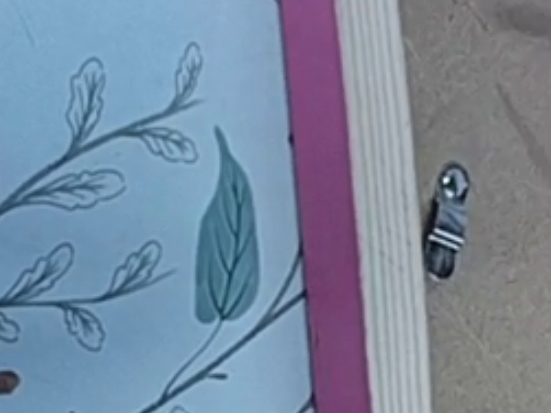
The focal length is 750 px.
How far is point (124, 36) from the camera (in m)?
0.130
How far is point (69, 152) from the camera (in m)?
0.125
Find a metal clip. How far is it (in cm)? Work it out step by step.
Position in the image: (444, 240)
Edge pixels: (439, 278), (456, 163)
Apparent span = sqrt((456 - 439)^2 + (278 - 163)^2) = 116 px
Actual span ≈ 2.4 cm
Depth = focal length * actual span / apparent span = 750 * 2.4 / 116 = 15.5 cm
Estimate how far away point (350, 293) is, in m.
0.132
